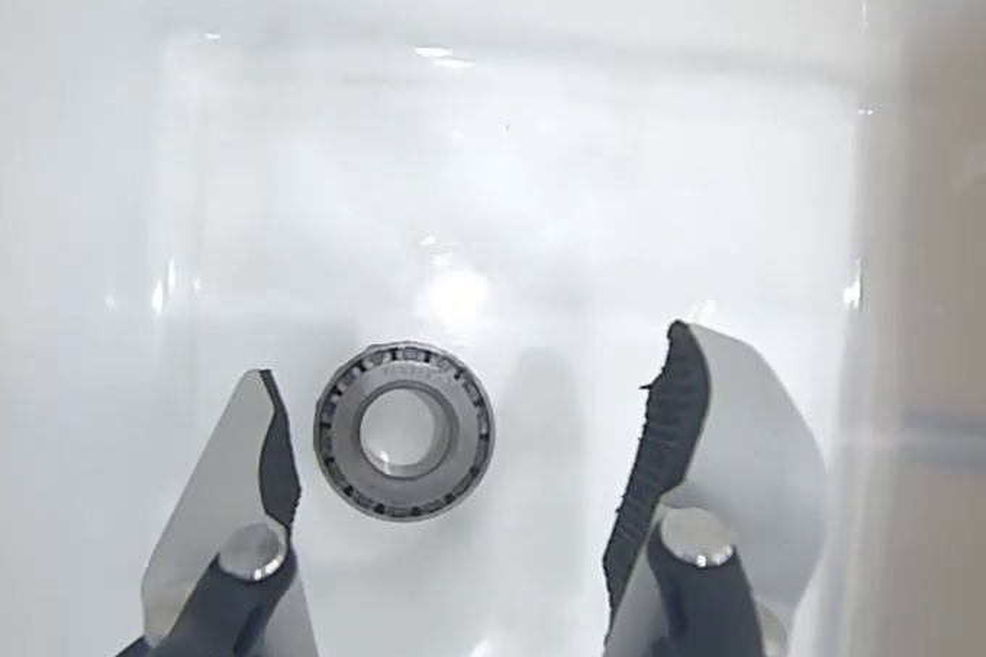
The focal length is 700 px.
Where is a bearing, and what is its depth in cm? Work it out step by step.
Position in the image: (403, 435)
Endpoints: (353, 357), (452, 505)
Apparent size = √((452 - 353)² + (505 - 357)²) = 178 px
Physical size ≈ 3.8 cm
Distance = focal length × physical size / apparent size = 700 × 3.8 / 178 = 14.9 cm
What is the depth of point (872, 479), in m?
0.17
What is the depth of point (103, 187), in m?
0.15
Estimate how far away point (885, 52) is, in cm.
15.7
